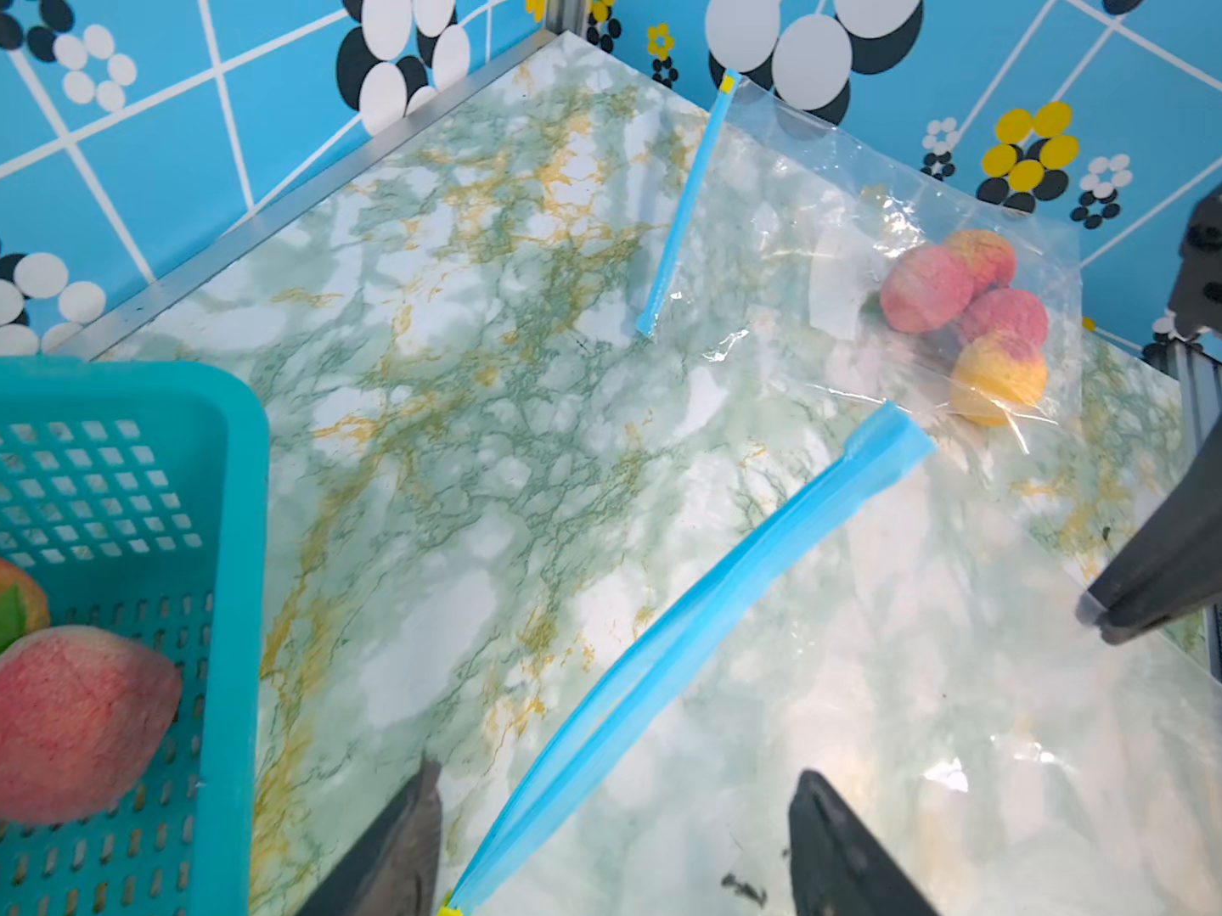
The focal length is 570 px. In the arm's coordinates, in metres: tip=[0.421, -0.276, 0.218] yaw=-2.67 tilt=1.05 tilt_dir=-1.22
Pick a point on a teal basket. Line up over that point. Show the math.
Teal basket: pixel (96, 472)
Spot straight below the gripper: (517, 842)
Offset right in the picture ≈ -0.192 m
Offset up in the picture ≈ 0.123 m
Picture right, in the arm's axes = (cos(yaw), sin(yaw)) = (cos(-2.67), sin(-2.67)) = (-0.891, -0.454)
Picture up, in the arm's axes = (-sin(yaw), cos(yaw)) = (0.454, -0.891)
Move = offset right × picture right + offset up × picture up = -0.192 × (-0.891, -0.454) + 0.123 × (0.454, -0.891) = (0.227, -0.022) m
New position = tip + move = (0.421, -0.276) + (0.227, -0.022) = (0.648, -0.298) m
Length of the move = √(0.227² + (-0.022)²) = 0.228 m
Lined up before moving (within 0.02 m)? 0.228 ≥ 0.02, so no
